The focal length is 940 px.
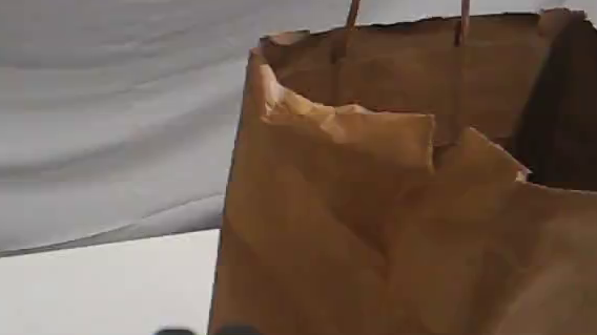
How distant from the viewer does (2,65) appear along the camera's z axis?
1200mm

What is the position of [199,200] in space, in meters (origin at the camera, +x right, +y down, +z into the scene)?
(-0.148, 0.049, 1.409)

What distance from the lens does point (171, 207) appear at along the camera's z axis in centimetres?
139.8

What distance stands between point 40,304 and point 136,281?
7.8 cm

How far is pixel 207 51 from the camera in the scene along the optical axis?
1.300 metres

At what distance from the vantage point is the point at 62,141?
128.1 cm

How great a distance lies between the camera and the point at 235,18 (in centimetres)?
128.9

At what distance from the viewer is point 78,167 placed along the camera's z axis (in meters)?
1.308

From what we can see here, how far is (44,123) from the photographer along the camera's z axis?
1.259m

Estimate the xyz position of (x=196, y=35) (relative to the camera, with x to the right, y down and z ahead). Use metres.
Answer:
(-0.139, -0.180, 1.279)

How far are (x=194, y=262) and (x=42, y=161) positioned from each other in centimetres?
59.5

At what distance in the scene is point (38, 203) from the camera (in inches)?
51.53

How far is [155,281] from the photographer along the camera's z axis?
2.374 feet

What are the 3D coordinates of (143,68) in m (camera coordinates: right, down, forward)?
(-0.211, -0.135, 1.277)
